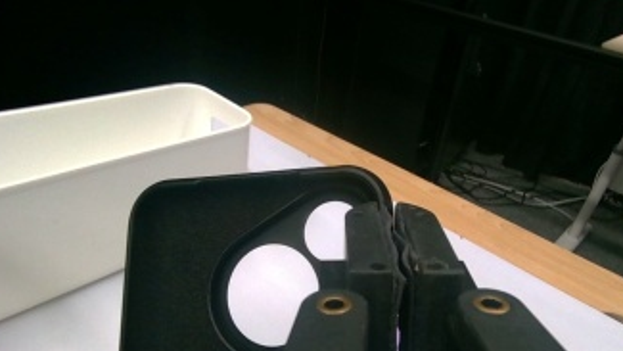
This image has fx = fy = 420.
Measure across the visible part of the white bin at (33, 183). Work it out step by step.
True size ≈ 13.1 cm
Edge pixels: (77, 99), (105, 276)
Size in pixels = √((105 - 77)² + (276 - 99)²) = 179 px
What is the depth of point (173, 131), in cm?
37.1
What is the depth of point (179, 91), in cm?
35.8
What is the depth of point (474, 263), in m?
0.365
